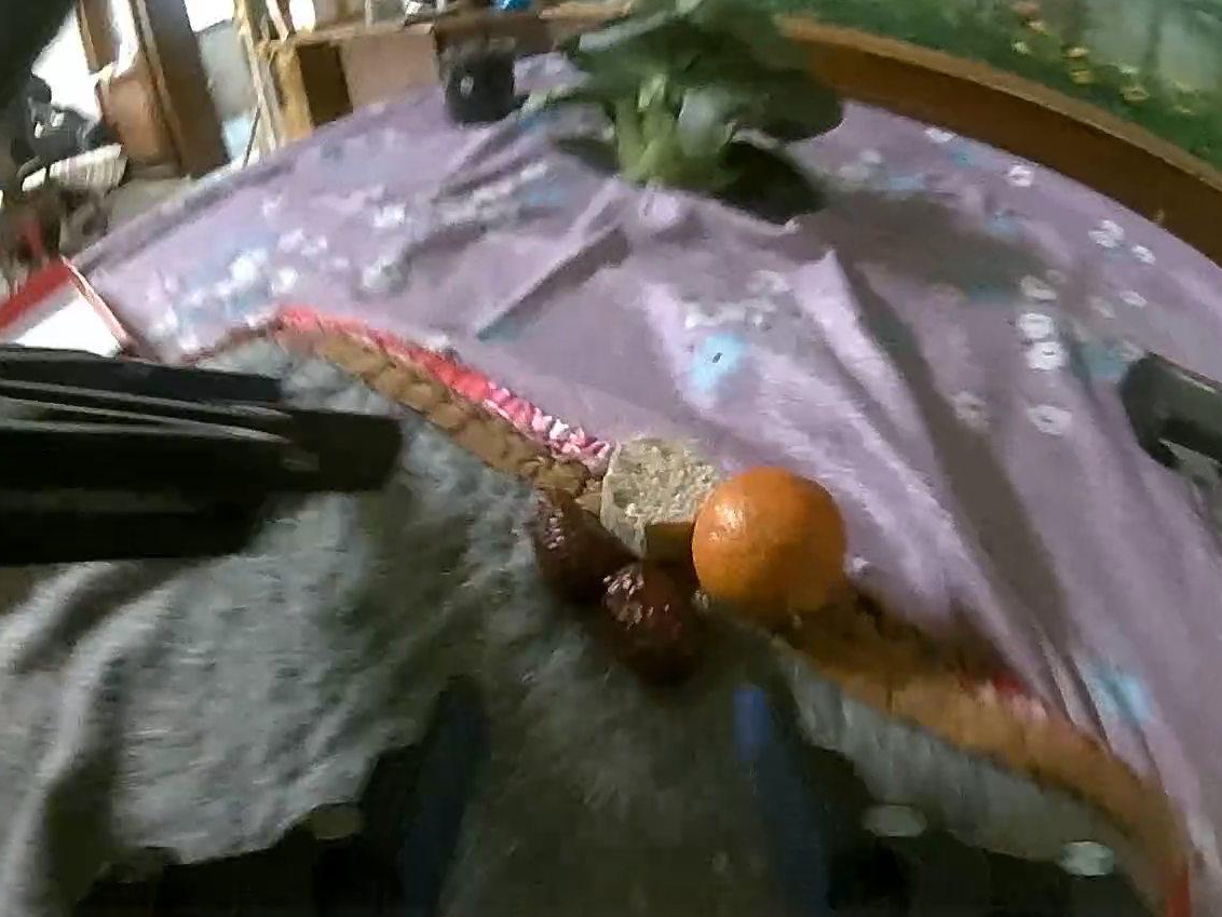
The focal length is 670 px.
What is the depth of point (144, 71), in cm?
237.7
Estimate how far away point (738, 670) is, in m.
0.15
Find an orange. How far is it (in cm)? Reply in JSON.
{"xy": [769, 539], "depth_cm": 13.4}
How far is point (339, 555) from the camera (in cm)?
17.8
